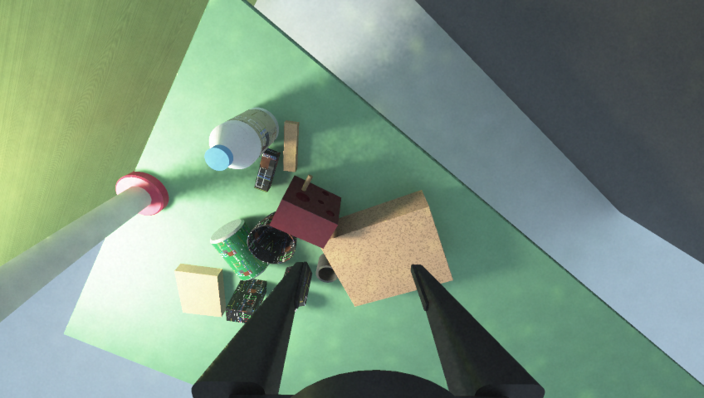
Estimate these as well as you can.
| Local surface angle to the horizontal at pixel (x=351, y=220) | 90 degrees |
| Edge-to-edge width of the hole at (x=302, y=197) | 2.6 cm |
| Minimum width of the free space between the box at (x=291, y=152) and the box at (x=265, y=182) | 0.9 cm |
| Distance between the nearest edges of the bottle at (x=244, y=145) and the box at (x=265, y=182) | 0.5 cm |
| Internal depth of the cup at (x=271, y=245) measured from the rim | 7.0 cm |
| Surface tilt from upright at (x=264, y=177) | 90 degrees |
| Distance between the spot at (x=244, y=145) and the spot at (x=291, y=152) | 12.9 cm |
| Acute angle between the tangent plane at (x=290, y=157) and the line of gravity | 89 degrees |
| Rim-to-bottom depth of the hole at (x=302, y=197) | 0.7 cm |
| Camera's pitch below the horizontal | 62 degrees |
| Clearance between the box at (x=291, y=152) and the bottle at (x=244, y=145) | 1.3 cm |
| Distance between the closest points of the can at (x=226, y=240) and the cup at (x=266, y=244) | 1.2 cm |
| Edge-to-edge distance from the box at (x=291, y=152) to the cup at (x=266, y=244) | 9.0 cm |
